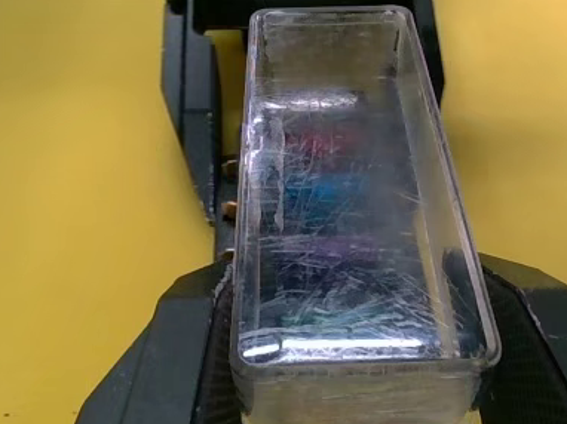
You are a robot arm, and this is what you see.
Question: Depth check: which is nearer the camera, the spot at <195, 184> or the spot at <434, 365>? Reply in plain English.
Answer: The spot at <434, 365>.

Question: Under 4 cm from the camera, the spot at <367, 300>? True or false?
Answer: false

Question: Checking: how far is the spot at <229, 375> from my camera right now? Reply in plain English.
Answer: I'd say 7.9 cm.

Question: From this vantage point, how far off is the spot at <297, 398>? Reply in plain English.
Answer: Approximately 7.9 cm.

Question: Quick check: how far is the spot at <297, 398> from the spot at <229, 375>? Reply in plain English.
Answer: Straight line: 1.0 cm.

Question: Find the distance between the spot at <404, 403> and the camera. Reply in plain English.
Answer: About 8.0 cm from the camera.

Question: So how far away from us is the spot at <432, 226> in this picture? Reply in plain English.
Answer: 9.4 cm from the camera.

